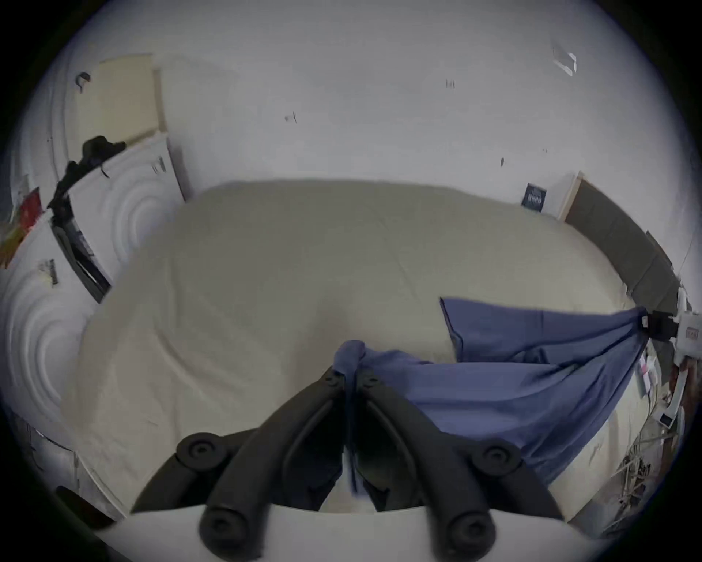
From the camera, how far is the surface at column 340, row 115?
Answer:
about 66.0 cm
farther from camera: the surface at column 519, row 213 or the surface at column 247, row 213?
Answer:
the surface at column 519, row 213
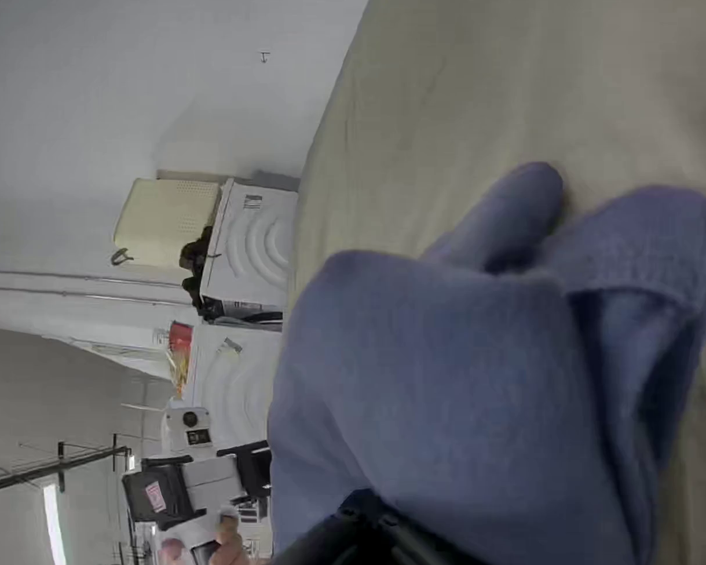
From the camera, how far is the surface at column 176, row 513?
Answer:
about 17.5 cm
farther from camera: the surface at column 243, row 302 or the surface at column 121, row 207?
Answer:
the surface at column 121, row 207
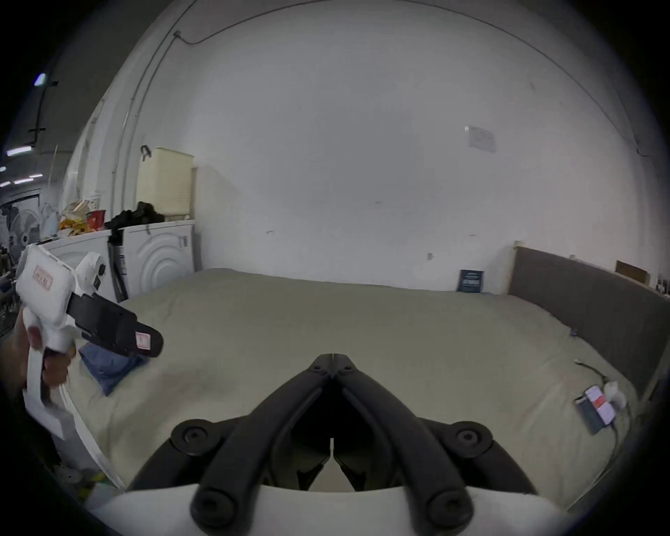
From the camera, how far is the surface at column 262, row 198?
Answer:
about 115.3 cm
farther from camera: the surface at column 189, row 202 or the surface at column 321, row 321?
Answer:
the surface at column 189, row 202
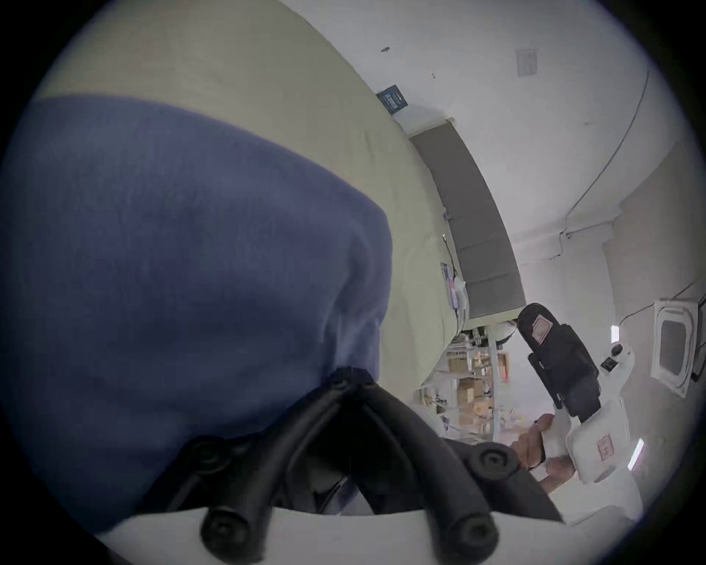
From the camera, how far is the surface at column 441, row 172?
Answer:
about 93.5 cm
farther from camera: the surface at column 475, row 262 or the surface at column 238, row 270?
Answer:
the surface at column 475, row 262
